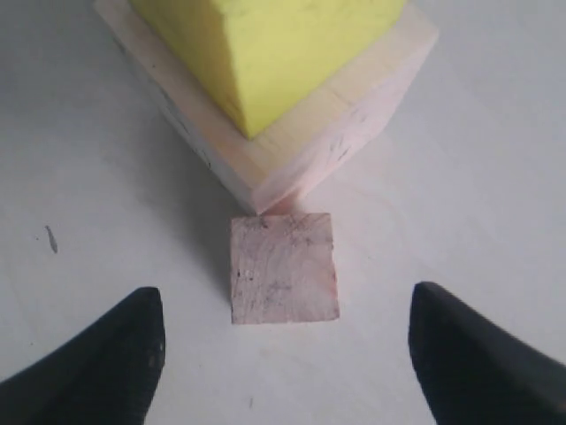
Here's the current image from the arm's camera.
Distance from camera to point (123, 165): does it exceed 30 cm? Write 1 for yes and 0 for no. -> 0
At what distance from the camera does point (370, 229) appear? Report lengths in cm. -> 20.2 cm
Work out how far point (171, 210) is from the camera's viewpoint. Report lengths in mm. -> 206 mm
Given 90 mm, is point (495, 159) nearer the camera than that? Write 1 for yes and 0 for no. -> 0
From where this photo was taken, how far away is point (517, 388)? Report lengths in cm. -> 7.0 cm
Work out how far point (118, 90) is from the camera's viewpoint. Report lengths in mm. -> 221 mm
